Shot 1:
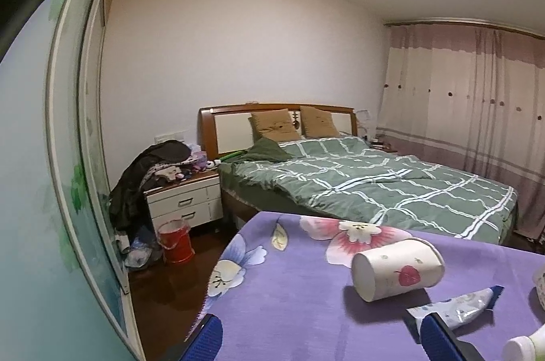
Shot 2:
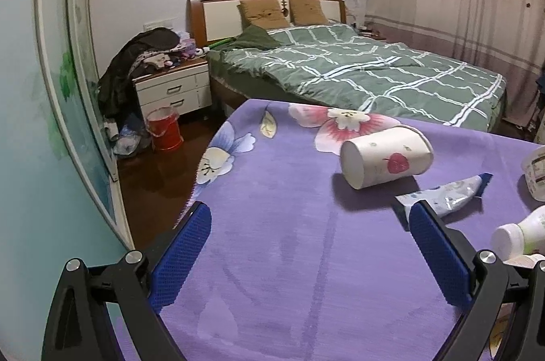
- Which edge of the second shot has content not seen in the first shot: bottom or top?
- Bottom.
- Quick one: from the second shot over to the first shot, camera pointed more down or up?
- Up.
